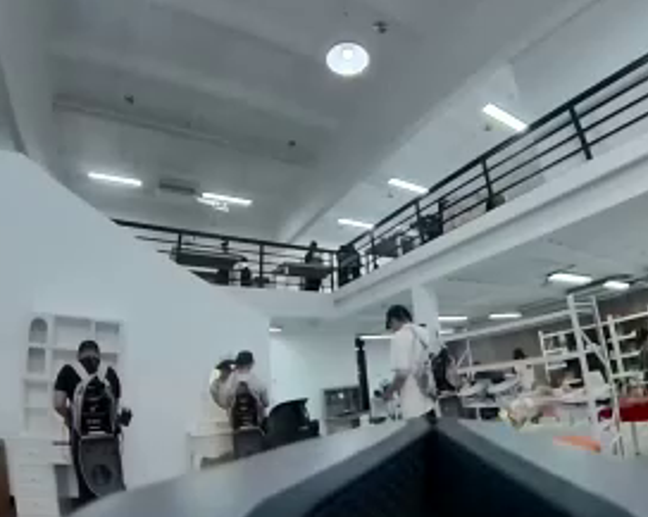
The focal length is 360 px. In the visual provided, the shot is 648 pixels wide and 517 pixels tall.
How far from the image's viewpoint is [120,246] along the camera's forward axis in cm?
414.3

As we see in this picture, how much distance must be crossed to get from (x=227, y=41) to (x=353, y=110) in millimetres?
2705

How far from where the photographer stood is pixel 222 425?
13.276 feet

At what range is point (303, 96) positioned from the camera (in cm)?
656.6

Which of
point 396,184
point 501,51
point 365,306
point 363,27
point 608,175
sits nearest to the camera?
point 608,175

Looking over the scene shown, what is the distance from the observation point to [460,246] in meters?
4.159

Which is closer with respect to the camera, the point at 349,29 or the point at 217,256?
the point at 349,29

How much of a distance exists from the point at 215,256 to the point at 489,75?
17.547 ft

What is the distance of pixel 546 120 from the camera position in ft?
10.763

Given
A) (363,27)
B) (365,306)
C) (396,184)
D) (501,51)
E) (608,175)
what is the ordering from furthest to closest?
(396,184) → (365,306) → (363,27) → (501,51) → (608,175)

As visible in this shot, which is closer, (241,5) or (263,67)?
(241,5)

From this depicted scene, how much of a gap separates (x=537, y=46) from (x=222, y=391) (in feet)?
18.751

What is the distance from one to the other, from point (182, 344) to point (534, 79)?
530.5 cm

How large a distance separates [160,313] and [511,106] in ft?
21.587

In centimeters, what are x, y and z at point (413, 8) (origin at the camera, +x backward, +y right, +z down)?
(-458.7, 113.2, -376.2)

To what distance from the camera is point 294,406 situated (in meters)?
2.036

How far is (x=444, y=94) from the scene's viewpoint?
492.3 centimetres

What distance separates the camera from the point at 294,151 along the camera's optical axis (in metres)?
8.159

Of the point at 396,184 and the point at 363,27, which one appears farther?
the point at 396,184

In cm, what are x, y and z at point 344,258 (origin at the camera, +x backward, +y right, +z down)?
(-756.6, 41.0, 0.1)

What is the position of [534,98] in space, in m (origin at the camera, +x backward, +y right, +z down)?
(-3.663, 2.510, -2.022)

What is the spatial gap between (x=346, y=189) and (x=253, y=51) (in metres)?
3.168

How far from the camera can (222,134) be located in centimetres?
754.5
